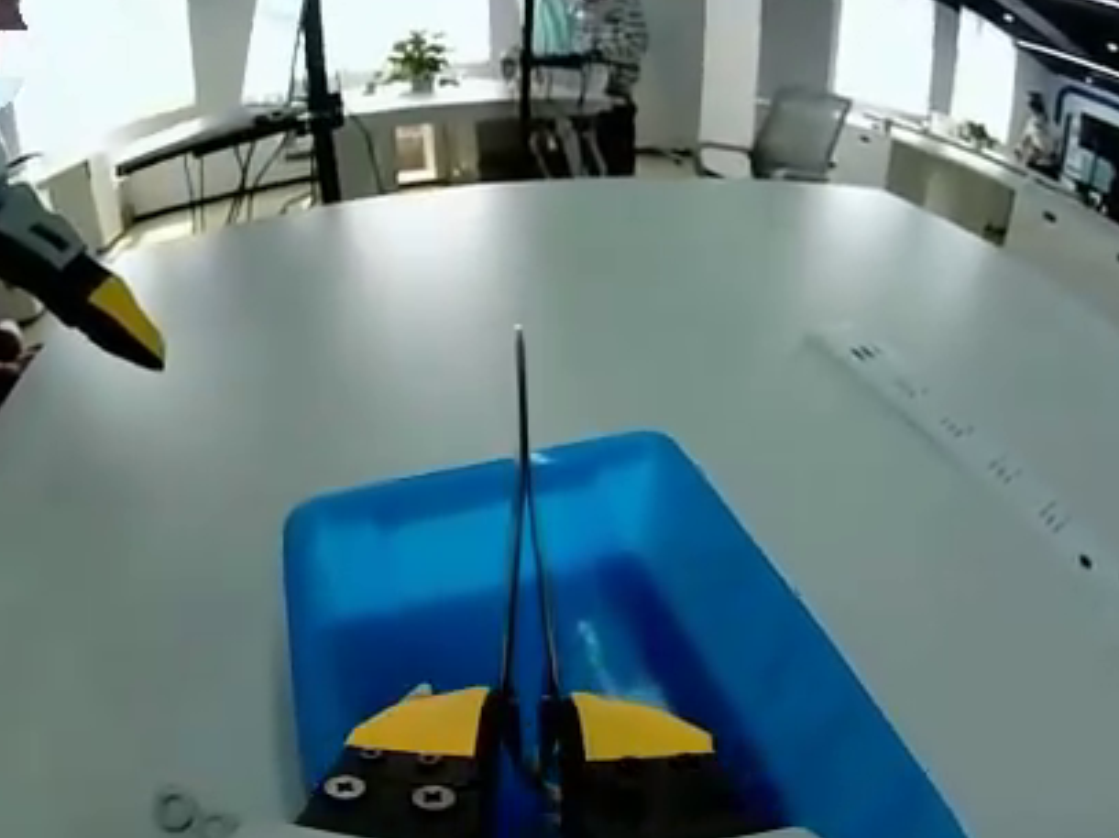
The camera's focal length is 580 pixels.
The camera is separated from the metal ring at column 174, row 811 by five inches.
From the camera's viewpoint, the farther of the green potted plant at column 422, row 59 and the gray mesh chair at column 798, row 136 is the green potted plant.
